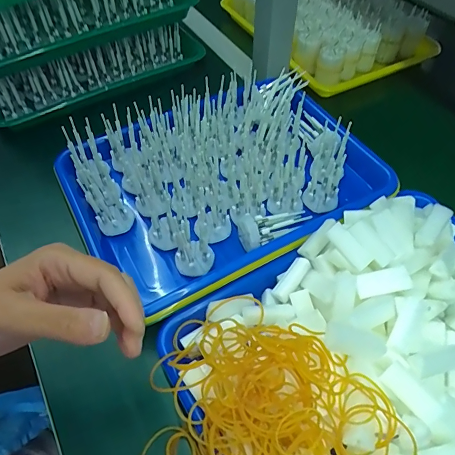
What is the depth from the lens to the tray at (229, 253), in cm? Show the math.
Opposite edges: (111, 264), (354, 135)
Real span across the line of sight ≈ 30.5 cm
Span in the image = √((354 − 111)² + (264 − 135)²) = 275 px
Focal length ≈ 390 px
Depth = focal length × real span / span in the image = 390 × 30.5 / 275 = 43.3 cm
